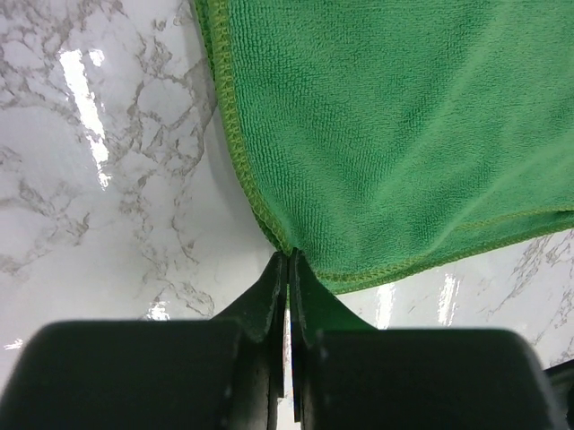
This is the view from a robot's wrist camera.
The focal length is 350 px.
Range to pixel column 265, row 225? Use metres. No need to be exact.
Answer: 0.14 m.
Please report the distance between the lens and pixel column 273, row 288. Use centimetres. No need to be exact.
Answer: 10 cm.
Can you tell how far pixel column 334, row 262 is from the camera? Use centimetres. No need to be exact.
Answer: 16 cm.
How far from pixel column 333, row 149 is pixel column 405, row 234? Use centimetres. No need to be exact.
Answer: 6 cm.
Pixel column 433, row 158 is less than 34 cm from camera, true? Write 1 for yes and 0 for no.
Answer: 1
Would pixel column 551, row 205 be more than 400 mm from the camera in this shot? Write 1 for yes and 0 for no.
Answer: 0
